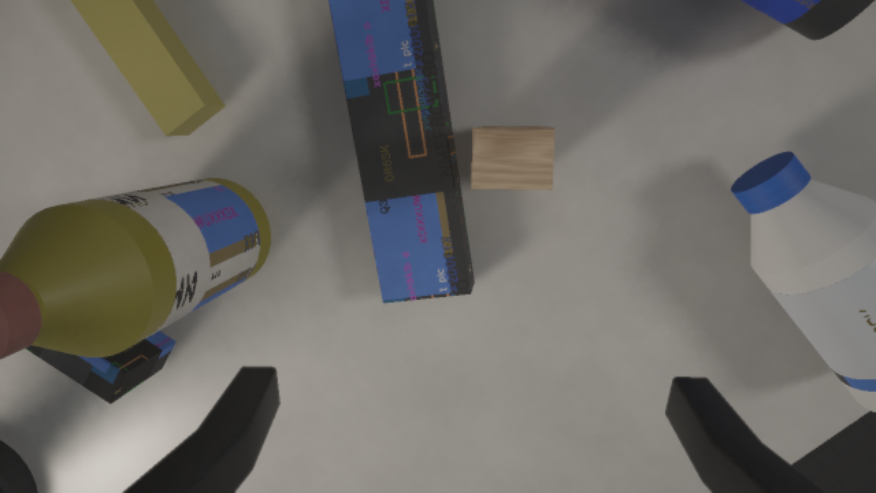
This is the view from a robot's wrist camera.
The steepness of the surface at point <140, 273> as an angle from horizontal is 58°.
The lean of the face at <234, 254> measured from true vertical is 0°.
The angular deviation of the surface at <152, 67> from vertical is 90°.
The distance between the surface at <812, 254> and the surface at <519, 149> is 13.9 centimeters.
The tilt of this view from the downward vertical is 15°.
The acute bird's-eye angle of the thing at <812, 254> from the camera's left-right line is 50°.
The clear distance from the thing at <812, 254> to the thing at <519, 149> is 8.8 centimeters.
